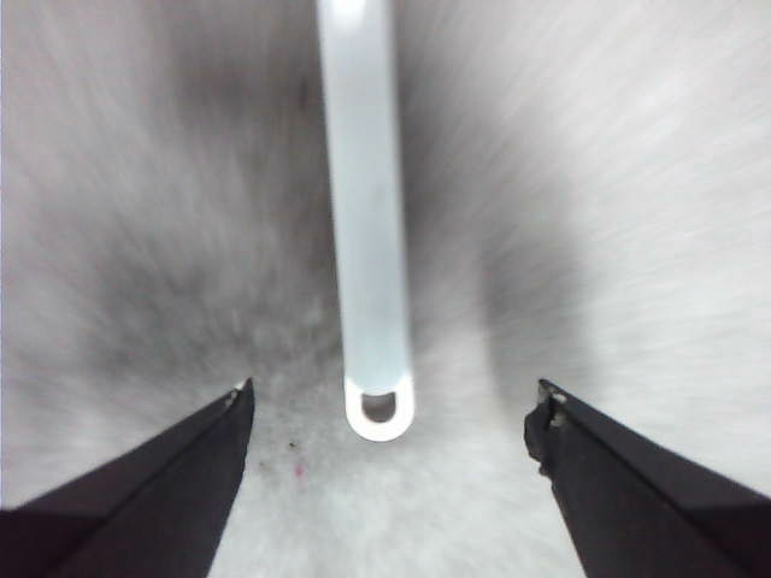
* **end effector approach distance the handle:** 5 centimeters
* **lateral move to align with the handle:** left 1 centimeter
